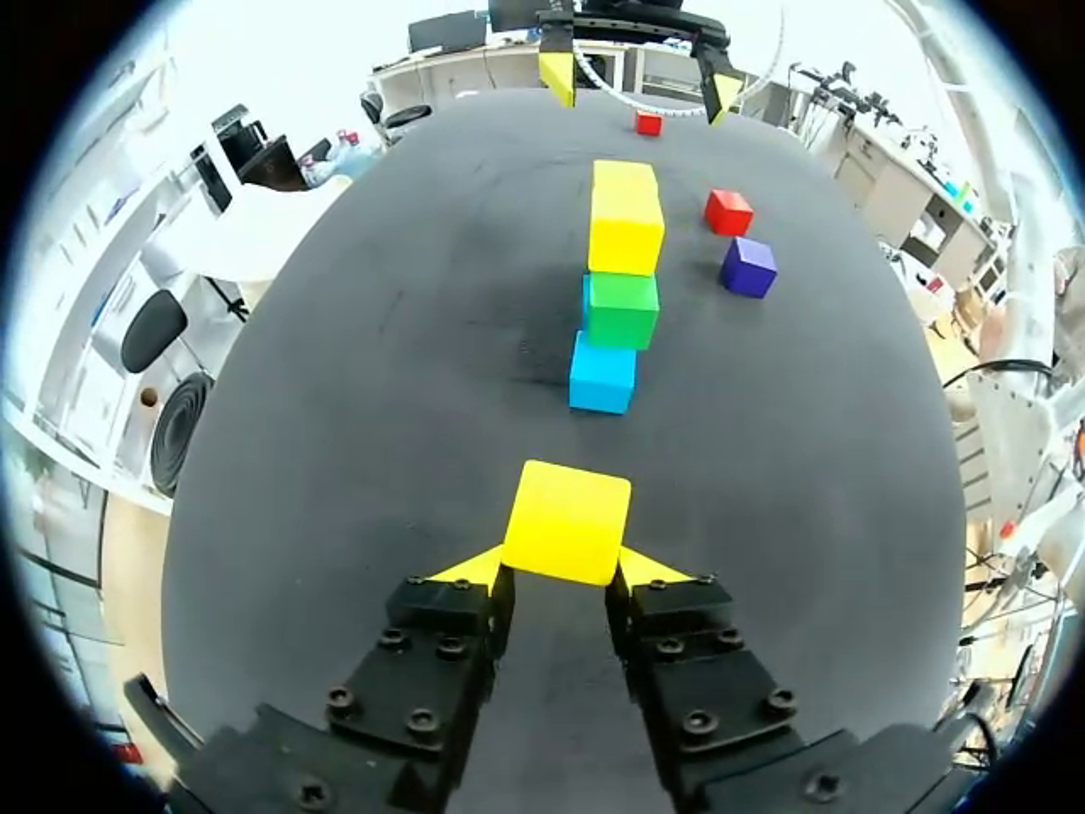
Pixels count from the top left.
The span of the blue cube located at (604, 372) from edge to edge is 3.0 centimetres.
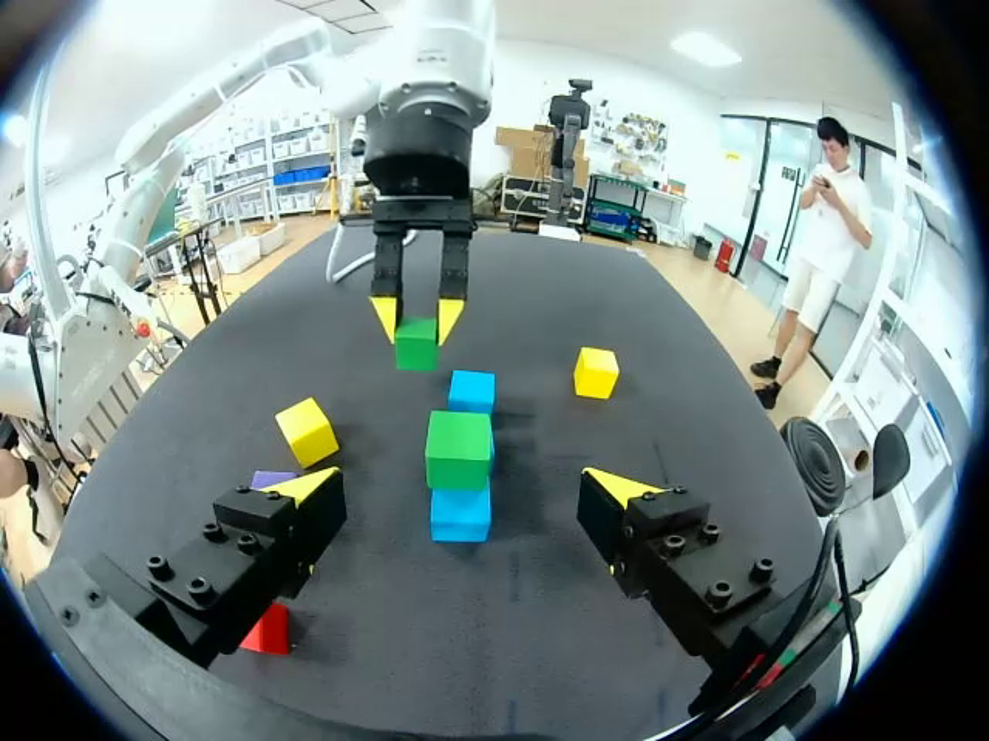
The span of the green cube located at (458, 439) from edge to edge is 3.0 centimetres.
